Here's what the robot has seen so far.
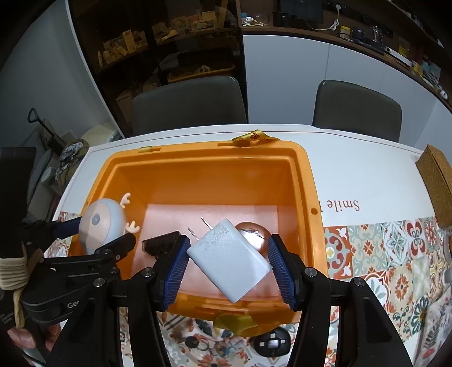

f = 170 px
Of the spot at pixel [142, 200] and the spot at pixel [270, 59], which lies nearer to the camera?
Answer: spot at pixel [142, 200]
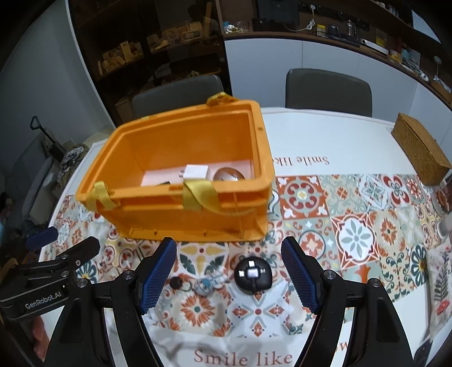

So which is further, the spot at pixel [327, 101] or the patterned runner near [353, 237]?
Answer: spot at pixel [327, 101]
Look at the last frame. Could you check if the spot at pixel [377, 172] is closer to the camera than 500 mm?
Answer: Yes.
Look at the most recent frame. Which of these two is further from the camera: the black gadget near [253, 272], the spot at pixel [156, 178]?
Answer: spot at pixel [156, 178]
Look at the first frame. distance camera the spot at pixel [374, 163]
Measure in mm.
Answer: 342
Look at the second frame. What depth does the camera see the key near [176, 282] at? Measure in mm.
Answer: 244
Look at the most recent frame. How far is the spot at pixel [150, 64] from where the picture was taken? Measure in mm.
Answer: 1135
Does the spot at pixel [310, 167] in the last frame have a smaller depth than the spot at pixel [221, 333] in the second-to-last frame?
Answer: No.
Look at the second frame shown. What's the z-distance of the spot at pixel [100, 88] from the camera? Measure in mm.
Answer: 743
